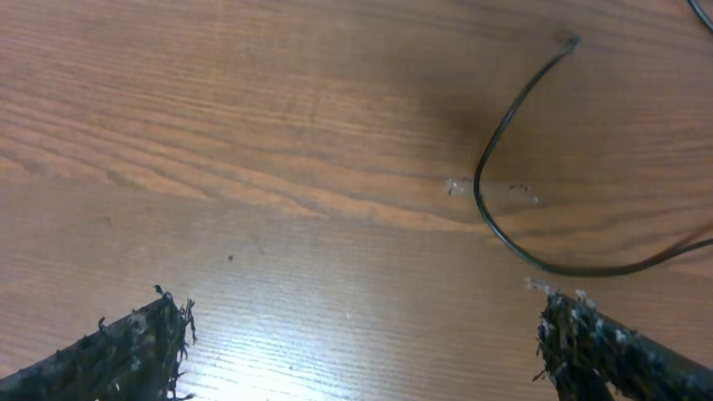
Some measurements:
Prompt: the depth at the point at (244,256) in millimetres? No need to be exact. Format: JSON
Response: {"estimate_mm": 319}

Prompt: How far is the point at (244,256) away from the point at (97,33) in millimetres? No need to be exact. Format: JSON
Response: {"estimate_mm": 264}

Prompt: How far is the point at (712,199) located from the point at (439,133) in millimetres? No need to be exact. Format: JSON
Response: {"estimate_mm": 243}

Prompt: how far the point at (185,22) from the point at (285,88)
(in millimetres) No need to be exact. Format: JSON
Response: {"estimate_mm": 122}

